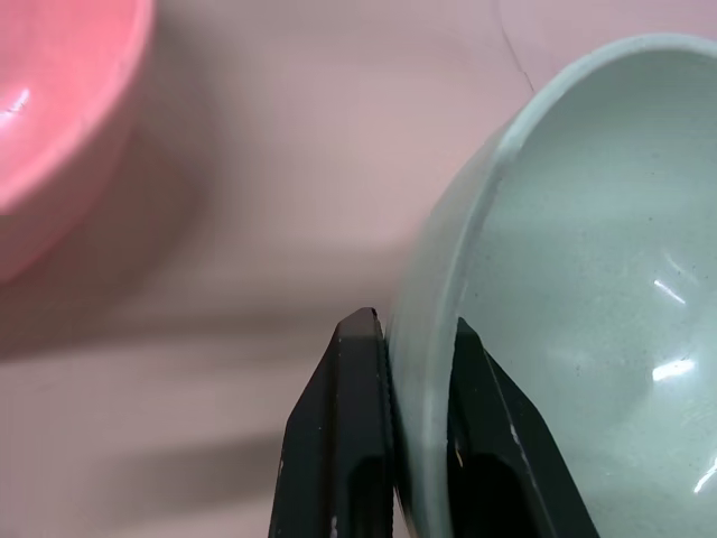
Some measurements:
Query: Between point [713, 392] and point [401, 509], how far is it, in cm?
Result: ~13.1 cm
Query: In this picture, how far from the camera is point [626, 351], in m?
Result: ~0.138 m
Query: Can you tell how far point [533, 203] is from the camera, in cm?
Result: ~12.1 cm
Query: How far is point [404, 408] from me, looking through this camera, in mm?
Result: ~67 mm
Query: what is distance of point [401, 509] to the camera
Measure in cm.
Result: ~6.8 cm
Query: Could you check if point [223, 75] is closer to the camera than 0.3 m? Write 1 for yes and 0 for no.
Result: 1
